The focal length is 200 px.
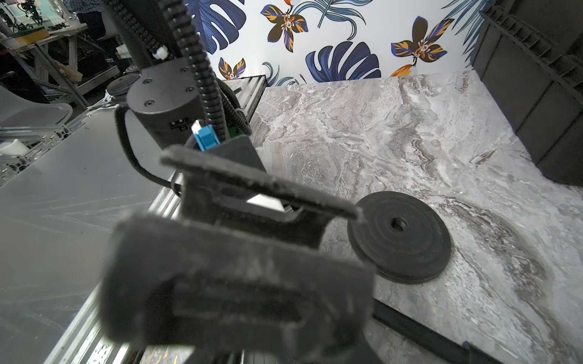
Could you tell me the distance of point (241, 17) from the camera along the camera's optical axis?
21.38 inches

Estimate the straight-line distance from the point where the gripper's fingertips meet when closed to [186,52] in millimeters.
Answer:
112

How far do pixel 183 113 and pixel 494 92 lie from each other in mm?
558

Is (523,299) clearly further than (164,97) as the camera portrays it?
Yes

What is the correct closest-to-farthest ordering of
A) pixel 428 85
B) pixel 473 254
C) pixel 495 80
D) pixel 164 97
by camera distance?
pixel 164 97
pixel 473 254
pixel 495 80
pixel 428 85

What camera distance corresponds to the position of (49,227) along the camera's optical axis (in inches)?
13.30

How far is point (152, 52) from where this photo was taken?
16.4cm

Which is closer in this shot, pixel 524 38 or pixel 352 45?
pixel 524 38

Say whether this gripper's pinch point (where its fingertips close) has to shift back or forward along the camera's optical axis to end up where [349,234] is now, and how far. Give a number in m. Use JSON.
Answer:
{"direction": "forward", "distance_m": 0.159}

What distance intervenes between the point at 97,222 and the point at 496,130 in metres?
0.679

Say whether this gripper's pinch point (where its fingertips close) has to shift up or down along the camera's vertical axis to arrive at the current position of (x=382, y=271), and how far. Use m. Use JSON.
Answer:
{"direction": "down", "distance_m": 0.043}

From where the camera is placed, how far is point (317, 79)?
0.621 metres

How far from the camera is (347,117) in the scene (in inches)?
16.99

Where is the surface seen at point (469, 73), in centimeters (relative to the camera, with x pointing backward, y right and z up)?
(-47.4, 43.6, 22.7)

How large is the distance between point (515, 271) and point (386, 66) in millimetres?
530

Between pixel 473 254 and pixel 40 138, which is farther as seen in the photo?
pixel 40 138

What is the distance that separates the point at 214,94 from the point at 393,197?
0.826 ft

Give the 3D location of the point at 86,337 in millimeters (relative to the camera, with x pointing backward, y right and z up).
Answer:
(-225, -217, -164)

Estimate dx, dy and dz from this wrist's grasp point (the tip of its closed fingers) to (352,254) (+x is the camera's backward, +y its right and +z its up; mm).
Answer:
(-151, 84, -35)

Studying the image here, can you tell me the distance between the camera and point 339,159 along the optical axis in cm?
35.5

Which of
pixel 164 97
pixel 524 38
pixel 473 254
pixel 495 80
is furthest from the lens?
pixel 495 80

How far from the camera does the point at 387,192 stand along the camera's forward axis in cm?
27.6

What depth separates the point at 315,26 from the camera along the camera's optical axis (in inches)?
20.98

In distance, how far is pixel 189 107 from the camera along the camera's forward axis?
0.135 m

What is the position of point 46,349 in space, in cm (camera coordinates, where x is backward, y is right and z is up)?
(-22.2, -25.6, -17.4)

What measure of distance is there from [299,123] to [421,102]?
26.2cm

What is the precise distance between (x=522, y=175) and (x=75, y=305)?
607 millimetres
